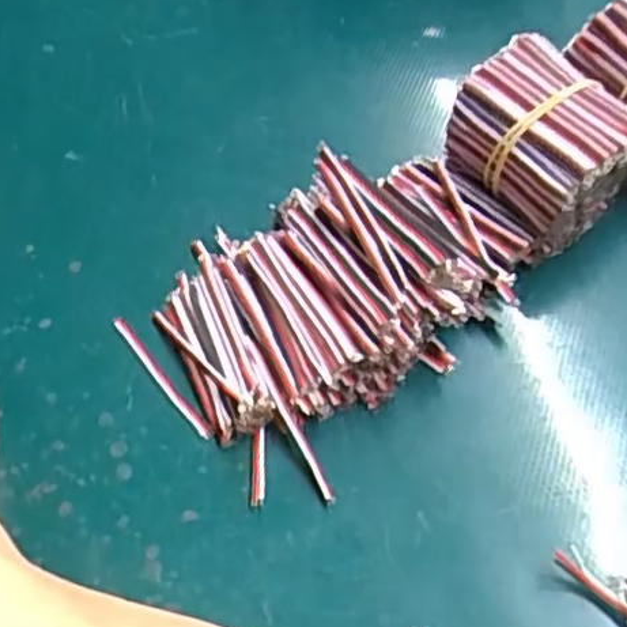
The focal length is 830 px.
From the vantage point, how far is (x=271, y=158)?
0.906ft

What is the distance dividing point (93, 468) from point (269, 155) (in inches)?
4.59

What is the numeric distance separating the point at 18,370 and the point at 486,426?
0.432ft

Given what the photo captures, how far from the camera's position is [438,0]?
31.8 cm

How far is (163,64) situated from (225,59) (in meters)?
0.023

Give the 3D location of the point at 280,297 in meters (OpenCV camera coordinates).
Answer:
(-0.009, -0.004, 0.228)

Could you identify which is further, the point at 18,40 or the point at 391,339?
the point at 18,40

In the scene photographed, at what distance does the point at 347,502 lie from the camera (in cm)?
21.1

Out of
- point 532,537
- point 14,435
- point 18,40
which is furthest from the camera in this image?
point 18,40

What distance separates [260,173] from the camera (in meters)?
0.273

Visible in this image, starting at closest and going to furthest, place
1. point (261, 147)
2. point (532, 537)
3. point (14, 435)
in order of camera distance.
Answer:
point (532, 537)
point (14, 435)
point (261, 147)

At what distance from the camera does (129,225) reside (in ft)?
0.883

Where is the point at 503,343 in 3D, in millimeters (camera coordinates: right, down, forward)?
(54, 9, 235)

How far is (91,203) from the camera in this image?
276 mm

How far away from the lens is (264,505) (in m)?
0.211

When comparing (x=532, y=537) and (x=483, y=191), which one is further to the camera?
(x=483, y=191)

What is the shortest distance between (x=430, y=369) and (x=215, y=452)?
0.063m

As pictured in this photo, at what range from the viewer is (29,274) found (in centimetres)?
25.8

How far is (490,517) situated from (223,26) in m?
0.206

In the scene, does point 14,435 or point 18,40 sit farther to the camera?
point 18,40

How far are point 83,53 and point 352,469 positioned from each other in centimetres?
19.3

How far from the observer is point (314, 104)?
290 millimetres

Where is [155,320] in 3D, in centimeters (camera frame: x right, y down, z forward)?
(-4.6, 0.2, 24.5)
